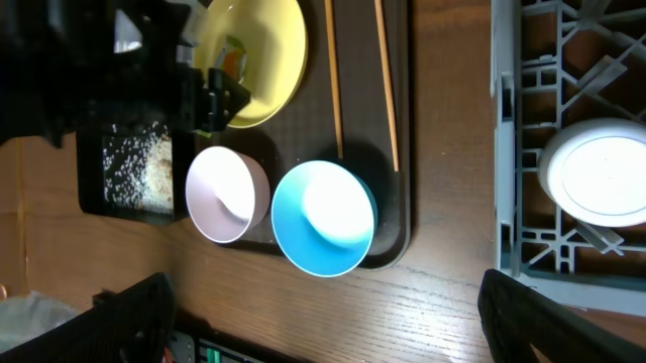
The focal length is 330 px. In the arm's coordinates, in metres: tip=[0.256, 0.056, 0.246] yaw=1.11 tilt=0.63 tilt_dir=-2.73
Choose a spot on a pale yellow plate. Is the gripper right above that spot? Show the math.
Pale yellow plate: pixel (263, 23)
Where the gripper would land: (448, 207)
Gap right in the image ~ -0.219 m
Gap up in the image ~ 0.217 m
Image right, in the arm's axes = (cos(yaw), sin(yaw)) = (cos(1.11), sin(1.11)) = (0.445, 0.896)
Image up, in the arm's axes = (-sin(yaw), cos(yaw)) = (-0.896, 0.445)
Move = gap right * image right + gap up * image up = -0.219 * (0.445, 0.896) + 0.217 * (-0.896, 0.445) = (-0.292, -0.100) m
Target = tip + move = (0.256, 0.056) + (-0.292, -0.100) = (-0.036, -0.044) m
Length of the move = sqrt((-0.292)**2 + (-0.100)**2) = 0.309 m
Lined up (within 0.02 m)? 0.309 >= 0.02, so no
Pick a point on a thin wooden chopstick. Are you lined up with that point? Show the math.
Thin wooden chopstick: pixel (391, 126)
Where the gripper would land: (448, 207)
Gap right in the image ~ -0.057 m
Gap up in the image ~ 0.080 m
Image right, in the arm's axes = (cos(yaw), sin(yaw)) = (cos(1.11), sin(1.11)) = (0.445, 0.896)
Image up, in the arm's axes = (-sin(yaw), cos(yaw)) = (-0.896, 0.445)
Move = gap right * image right + gap up * image up = -0.057 * (0.445, 0.896) + 0.080 * (-0.896, 0.445) = (-0.097, -0.015) m
Target = tip + move = (0.256, 0.056) + (-0.097, -0.015) = (0.159, 0.041) m
Length of the move = sqrt((-0.097)**2 + (-0.015)**2) = 0.098 m
Lined up (within 0.02 m)? 0.098 >= 0.02, so no
